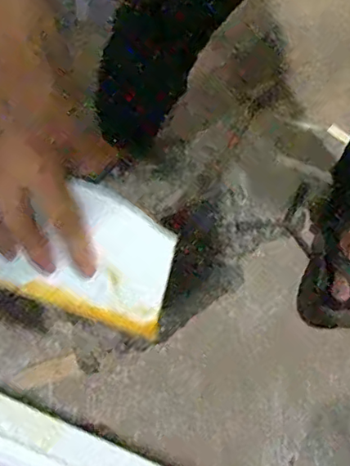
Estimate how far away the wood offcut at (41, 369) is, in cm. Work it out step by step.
Endpoints: (10, 384), (77, 361)
Physical size ≈ 11.1 cm
Size in pixels = √((77 - 10)² + (384 - 361)²) = 71 px
Focal length ≈ 570 px
Distance = focal length × physical size / size in pixels = 570 × 11.1 / 71 = 89.1 cm
